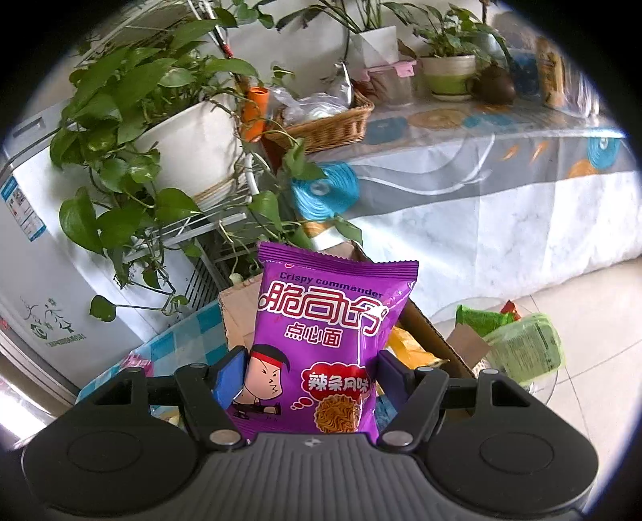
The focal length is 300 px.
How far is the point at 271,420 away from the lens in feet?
0.381

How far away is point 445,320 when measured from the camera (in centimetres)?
59.1

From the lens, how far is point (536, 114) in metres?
0.385

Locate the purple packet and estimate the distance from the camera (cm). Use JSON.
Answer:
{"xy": [324, 344], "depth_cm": 12.2}

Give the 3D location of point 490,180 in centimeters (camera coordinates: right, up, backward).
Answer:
(29.2, 15.3, -40.7)

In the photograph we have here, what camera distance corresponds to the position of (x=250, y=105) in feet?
1.349

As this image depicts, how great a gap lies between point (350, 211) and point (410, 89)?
338 mm

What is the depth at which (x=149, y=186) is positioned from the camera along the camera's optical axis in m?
0.327

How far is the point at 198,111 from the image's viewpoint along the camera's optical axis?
1.084ft

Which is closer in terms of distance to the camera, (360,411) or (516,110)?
(360,411)

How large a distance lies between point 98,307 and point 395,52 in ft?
2.366

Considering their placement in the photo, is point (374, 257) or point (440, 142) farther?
point (374, 257)

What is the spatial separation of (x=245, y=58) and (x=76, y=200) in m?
0.513

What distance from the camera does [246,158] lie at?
40.7 centimetres

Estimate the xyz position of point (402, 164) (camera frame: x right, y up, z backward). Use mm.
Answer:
(133, 162, -404)

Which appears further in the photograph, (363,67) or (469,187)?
(363,67)

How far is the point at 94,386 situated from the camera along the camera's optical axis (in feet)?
1.461

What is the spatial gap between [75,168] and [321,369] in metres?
0.531
